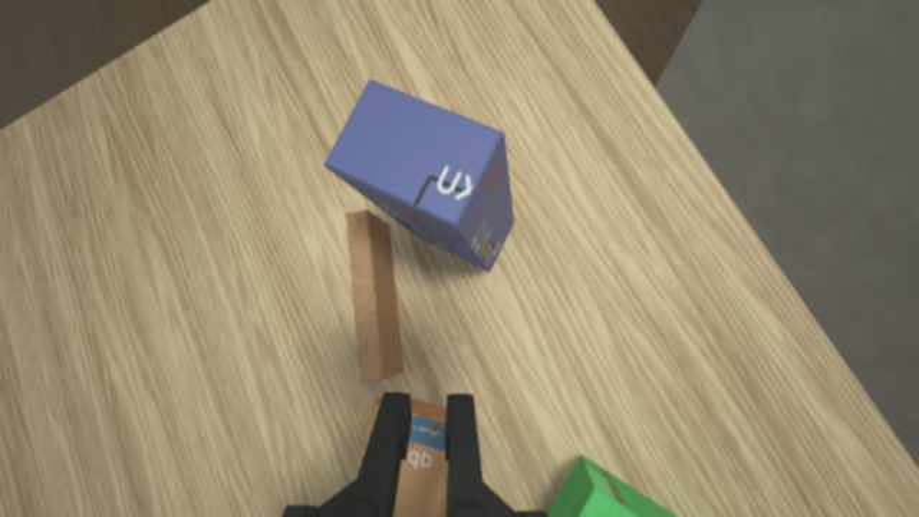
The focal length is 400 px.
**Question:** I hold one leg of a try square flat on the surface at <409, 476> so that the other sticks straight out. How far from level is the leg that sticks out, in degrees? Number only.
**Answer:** 90

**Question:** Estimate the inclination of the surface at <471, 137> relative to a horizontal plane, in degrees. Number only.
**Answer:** 0

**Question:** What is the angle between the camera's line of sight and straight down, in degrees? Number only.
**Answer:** 13

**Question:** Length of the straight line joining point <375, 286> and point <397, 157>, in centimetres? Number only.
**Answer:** 8.8

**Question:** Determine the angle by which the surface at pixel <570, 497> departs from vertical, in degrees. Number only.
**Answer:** 0

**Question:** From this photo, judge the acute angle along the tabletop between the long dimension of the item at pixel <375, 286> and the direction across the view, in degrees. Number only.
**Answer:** 83

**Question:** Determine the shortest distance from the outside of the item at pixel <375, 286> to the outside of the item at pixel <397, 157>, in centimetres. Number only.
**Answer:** 1.5

